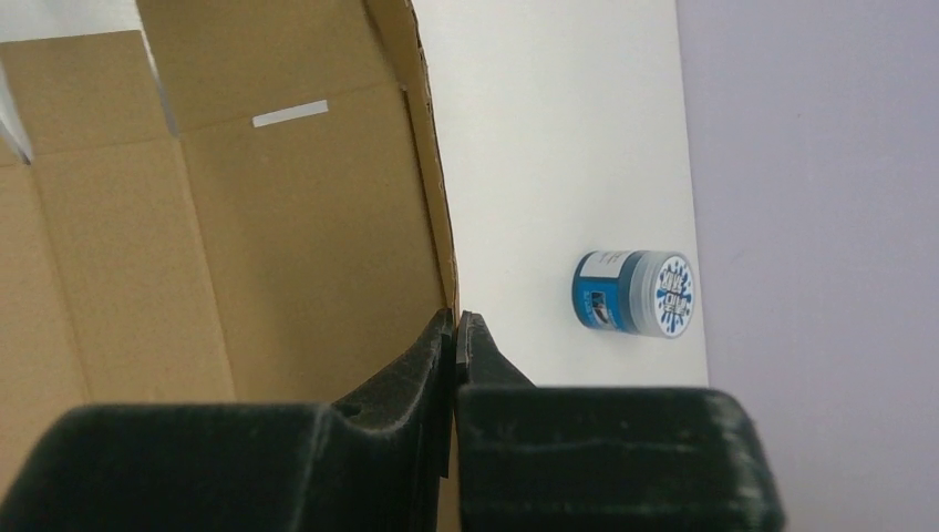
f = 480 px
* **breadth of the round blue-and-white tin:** 6.0 centimetres
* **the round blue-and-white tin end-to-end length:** 9.0 centimetres
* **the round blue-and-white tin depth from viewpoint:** 33.5 centimetres
